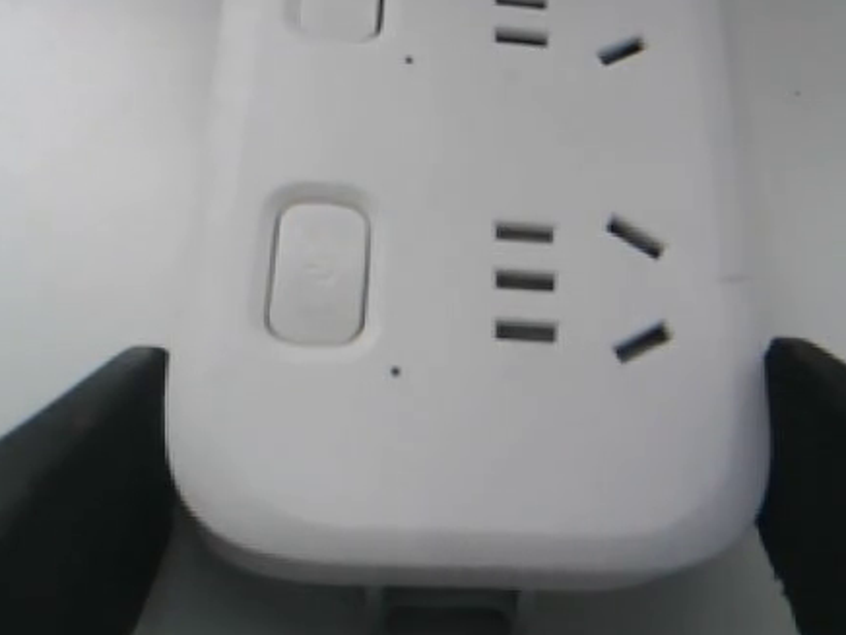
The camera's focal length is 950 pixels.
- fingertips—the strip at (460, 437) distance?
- 0.022 meters
